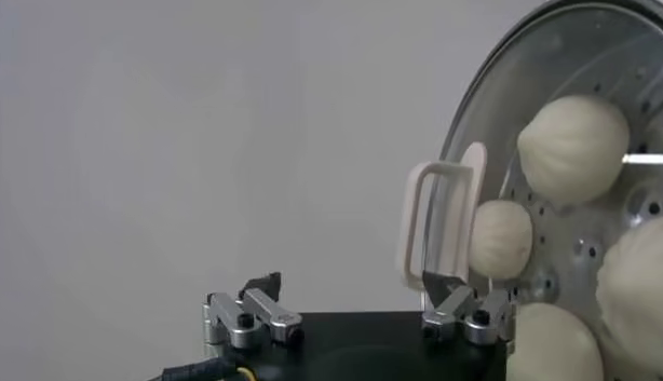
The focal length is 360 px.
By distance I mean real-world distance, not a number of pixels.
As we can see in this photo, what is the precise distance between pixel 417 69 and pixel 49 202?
26.56 inches

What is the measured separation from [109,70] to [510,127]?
0.621m

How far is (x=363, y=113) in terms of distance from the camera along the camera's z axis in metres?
0.613

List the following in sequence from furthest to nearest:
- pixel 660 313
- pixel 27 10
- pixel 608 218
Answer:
1. pixel 27 10
2. pixel 608 218
3. pixel 660 313

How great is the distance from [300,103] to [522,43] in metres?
0.399

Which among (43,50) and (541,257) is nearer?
(541,257)

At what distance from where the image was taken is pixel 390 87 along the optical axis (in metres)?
0.612

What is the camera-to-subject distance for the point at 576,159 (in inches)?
9.09

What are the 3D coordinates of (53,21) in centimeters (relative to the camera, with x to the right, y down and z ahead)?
(-46.0, -28.0, 58.8)

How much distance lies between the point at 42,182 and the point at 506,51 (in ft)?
2.359

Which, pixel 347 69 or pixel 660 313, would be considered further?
pixel 347 69

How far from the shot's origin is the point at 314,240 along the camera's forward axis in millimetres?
626

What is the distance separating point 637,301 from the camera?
160mm

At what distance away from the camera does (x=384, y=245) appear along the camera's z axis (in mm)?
629

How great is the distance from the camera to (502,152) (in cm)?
34.7

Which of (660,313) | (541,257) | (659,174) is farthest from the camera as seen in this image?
(541,257)

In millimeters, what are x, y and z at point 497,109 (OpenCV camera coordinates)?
(152, -74, 324)

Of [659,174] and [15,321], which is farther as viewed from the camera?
[15,321]

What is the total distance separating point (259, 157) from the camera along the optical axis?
0.614 m

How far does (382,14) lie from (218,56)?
0.288 meters

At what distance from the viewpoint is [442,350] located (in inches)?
5.71

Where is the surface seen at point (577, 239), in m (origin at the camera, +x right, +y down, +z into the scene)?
(0.185, 0.037, 0.263)

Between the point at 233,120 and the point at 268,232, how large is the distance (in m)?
0.202
